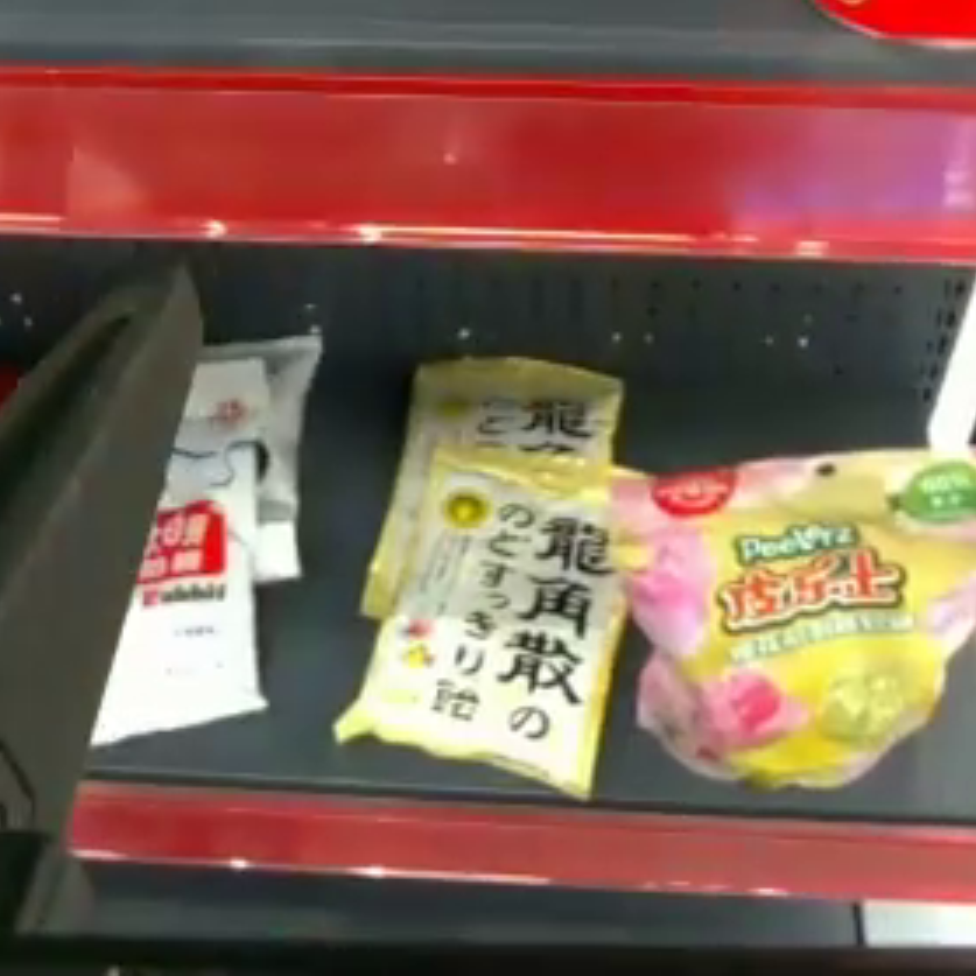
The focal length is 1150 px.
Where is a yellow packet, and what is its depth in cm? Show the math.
Position in the image: (498, 638)
Opposite edges: (398, 585), (616, 637)
Span in pixels = √((616 - 398)² + (637 - 585)²) = 224 px
Actual span ≈ 12.1 cm
Distance = focal length · actual span / span in pixels = 1150 · 12.1 / 224 = 62.1 cm
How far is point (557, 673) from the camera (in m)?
0.60
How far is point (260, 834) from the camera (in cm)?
58.8
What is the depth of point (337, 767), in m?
0.58
